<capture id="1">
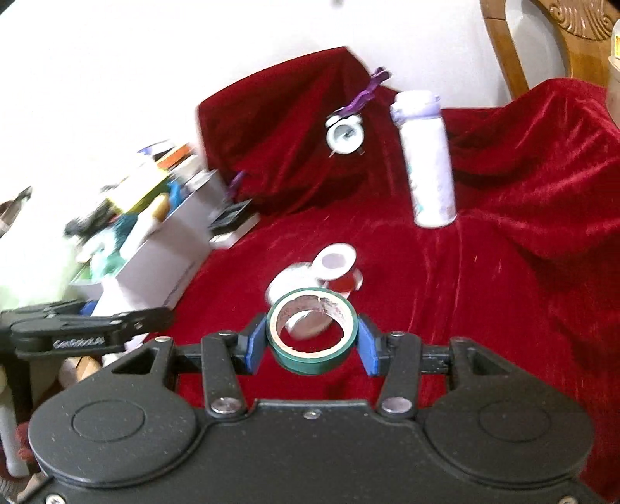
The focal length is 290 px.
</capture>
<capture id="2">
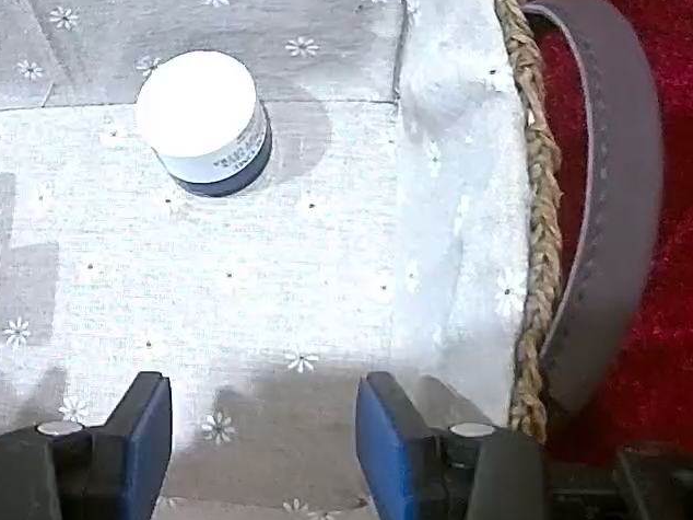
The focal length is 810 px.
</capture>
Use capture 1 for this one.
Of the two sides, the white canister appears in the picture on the right.
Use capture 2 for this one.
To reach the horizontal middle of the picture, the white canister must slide right.
